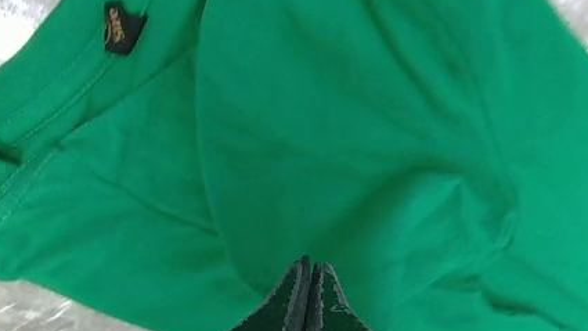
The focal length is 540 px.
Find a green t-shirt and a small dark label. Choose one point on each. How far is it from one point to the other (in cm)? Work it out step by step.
Green t-shirt: at (352, 89), depth ≈ 23.4 cm
Small dark label: at (123, 27), depth ≈ 19.4 cm
Gap across the image ≈ 8.5 cm
Depth gap = 23.4 − 19.4 = 4.0 cm
Total distance = √(gap across the image² + depth gap²) = √(8.5² + 4.0²) = 9.4 cm
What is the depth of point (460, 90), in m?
0.250
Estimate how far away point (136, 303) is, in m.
0.244
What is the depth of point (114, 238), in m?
0.226
